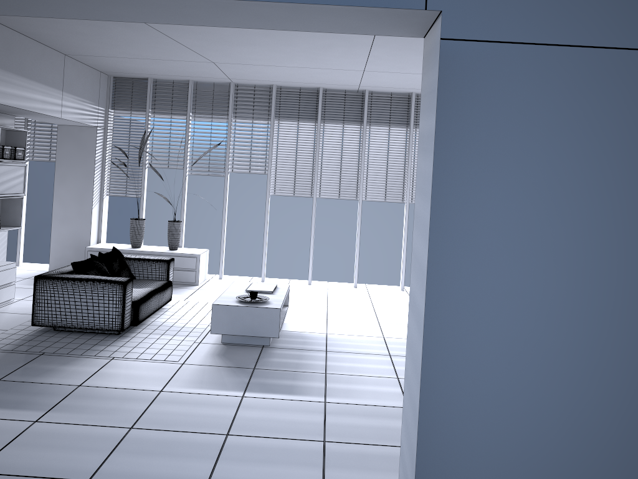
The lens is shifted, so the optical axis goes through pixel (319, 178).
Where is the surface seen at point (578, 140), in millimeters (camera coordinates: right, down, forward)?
(1068, -155, 2260)

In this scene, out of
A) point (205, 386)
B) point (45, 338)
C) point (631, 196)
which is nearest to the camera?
point (631, 196)

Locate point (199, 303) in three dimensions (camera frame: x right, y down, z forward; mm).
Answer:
(-1488, 1550, 6814)

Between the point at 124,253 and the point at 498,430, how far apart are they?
668 cm

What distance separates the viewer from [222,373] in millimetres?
4452

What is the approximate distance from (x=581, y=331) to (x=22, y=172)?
6.71 m

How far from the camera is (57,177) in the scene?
8.28 meters

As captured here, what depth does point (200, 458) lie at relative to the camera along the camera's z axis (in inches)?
122

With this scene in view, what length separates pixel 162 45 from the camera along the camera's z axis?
6.34 meters

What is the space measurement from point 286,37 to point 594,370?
4.30 meters

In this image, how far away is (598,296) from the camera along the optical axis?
2253 millimetres

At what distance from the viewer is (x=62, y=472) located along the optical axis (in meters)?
2.88

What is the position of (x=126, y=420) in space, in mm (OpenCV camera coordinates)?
(-1232, 1552, 3520)

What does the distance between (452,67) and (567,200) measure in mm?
725

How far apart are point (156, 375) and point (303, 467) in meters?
1.74

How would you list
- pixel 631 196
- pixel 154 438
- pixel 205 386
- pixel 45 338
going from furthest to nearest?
pixel 45 338
pixel 205 386
pixel 154 438
pixel 631 196

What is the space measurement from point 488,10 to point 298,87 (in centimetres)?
646

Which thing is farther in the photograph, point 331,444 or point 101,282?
point 101,282

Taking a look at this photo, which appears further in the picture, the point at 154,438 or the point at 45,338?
the point at 45,338

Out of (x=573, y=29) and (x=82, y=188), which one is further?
(x=82, y=188)

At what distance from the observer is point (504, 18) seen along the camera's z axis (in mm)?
2268

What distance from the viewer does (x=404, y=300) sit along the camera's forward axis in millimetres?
7697

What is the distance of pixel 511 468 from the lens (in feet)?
7.40
